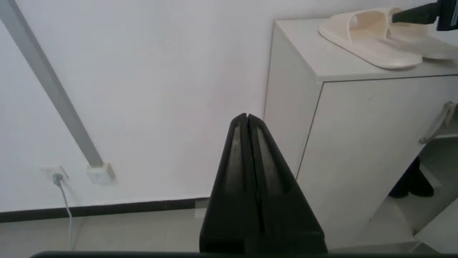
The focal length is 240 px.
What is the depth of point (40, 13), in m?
0.419
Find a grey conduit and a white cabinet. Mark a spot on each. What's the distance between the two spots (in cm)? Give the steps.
Grey conduit: pixel (49, 85), depth ≈ 48.6 cm
White cabinet: pixel (358, 136), depth ≈ 34.6 cm
Difference across the image ≈ 57.3 cm
Depth difference = 48.6 - 34.6 = 14.0 cm
Straight-line distance = √(difference across the image² + depth difference²) = √(57.3² + 14.0²) = 59.0 cm
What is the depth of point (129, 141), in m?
0.611
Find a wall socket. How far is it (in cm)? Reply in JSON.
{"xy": [55, 175], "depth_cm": 66.1}
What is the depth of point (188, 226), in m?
0.775
